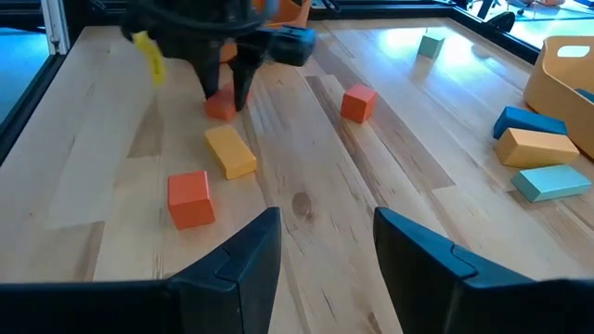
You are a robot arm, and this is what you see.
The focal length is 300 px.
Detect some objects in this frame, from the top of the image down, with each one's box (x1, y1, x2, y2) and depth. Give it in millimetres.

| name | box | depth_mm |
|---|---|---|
| green cube | [418, 32, 445, 59] | 494 |
| orange plastic bin | [523, 36, 594, 158] | 407 |
| dark blue rectangular block | [493, 107, 567, 139] | 332 |
| yellow rectangular block | [205, 125, 257, 179] | 272 |
| yellow rectangular block | [495, 128, 579, 168] | 300 |
| light blue rectangular block | [511, 165, 591, 202] | 282 |

